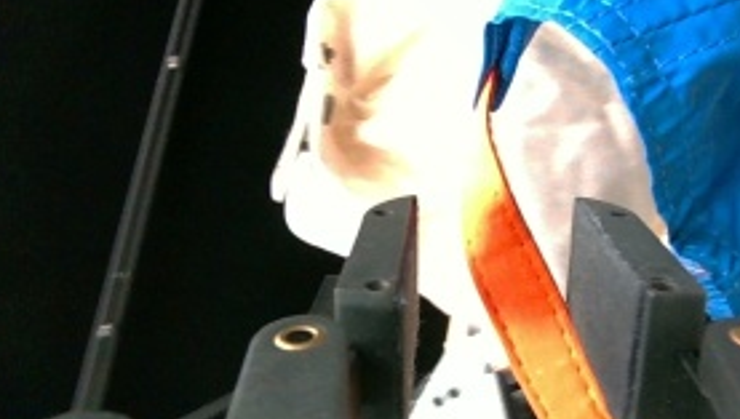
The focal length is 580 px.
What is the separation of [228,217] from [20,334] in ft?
1.390

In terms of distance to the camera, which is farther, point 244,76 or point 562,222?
point 244,76

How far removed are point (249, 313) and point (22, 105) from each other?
57.4 centimetres

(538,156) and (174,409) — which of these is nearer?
(538,156)

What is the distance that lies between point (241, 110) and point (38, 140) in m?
0.366

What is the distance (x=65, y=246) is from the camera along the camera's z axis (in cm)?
117.0

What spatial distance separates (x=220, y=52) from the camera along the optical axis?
1238 mm

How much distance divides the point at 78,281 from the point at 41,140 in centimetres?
27.3

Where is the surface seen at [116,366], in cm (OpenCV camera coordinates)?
(-48.7, 30.7, 119.5)

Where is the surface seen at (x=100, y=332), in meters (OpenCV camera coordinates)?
(-0.504, 0.233, 1.166)

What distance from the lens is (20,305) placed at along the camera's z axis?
3.790 ft

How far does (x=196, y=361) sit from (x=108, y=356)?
162mm

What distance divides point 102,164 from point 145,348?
370 mm

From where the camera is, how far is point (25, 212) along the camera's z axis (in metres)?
1.153

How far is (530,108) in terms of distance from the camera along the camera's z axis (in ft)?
0.703

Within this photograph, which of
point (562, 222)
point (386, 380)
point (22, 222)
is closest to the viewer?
point (386, 380)

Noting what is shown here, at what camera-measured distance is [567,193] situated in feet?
0.700

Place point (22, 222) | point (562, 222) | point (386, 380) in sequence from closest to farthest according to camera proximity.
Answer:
point (386, 380) → point (562, 222) → point (22, 222)

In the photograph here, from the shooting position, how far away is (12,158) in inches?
45.03

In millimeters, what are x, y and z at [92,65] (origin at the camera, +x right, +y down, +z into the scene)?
(-521, -274, 1171)

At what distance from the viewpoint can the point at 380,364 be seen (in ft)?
0.262

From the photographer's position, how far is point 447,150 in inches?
9.19
